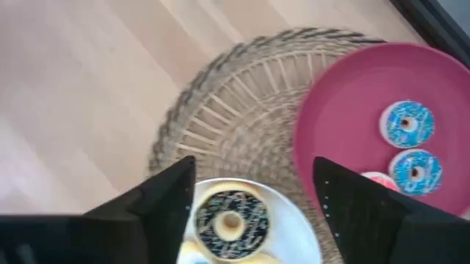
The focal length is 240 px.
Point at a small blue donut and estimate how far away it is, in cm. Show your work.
Location: (415, 168)
Edges: (403, 151), (430, 192)
Apparent span = √((430 - 403)² + (192 - 151)²) = 49 px
True span ≈ 4.8 cm
Distance from the camera = focal length × true span / apparent span = 240 × 4.8 / 49 = 23.5 cm
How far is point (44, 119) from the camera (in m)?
0.29
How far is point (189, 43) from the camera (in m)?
0.28
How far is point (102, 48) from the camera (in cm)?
28.1
